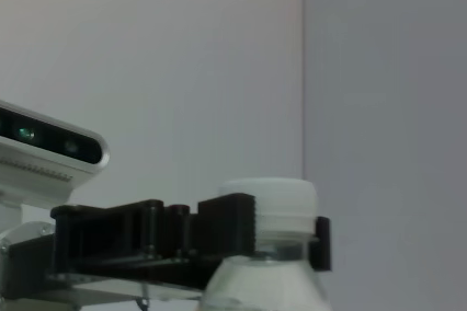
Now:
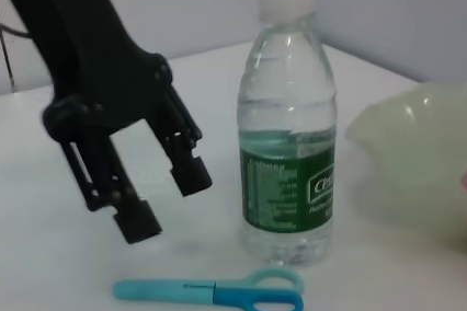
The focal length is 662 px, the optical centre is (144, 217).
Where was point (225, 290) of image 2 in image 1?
out of view
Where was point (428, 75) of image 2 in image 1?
out of view
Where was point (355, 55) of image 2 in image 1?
out of view
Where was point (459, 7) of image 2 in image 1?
out of view
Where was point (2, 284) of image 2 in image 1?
out of view
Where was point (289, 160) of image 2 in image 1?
out of view
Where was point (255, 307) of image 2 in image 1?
out of view
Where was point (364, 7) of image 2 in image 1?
out of view
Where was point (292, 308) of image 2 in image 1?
out of view
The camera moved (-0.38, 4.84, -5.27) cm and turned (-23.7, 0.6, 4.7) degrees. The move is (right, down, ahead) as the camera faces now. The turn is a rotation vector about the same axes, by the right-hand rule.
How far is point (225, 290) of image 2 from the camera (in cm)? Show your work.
In image 1: out of view, so can't triangulate
Depth by eye ≈ 42.1 cm
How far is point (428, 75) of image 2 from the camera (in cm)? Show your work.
In image 1: out of view, so can't triangulate
Depth by eye ≈ 69.1 cm
